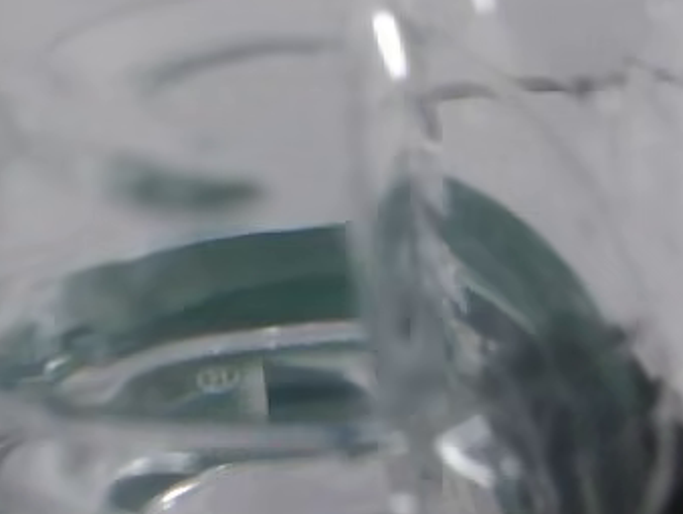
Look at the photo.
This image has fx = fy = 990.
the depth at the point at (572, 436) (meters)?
Roughly 0.101 meters from the viewpoint.

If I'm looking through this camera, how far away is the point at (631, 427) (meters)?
Its depth is about 0.091 meters.

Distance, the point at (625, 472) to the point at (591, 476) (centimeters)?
I'd say 0.9 centimeters.

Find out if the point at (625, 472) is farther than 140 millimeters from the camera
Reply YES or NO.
NO

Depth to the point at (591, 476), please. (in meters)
Estimated at 0.096 meters.

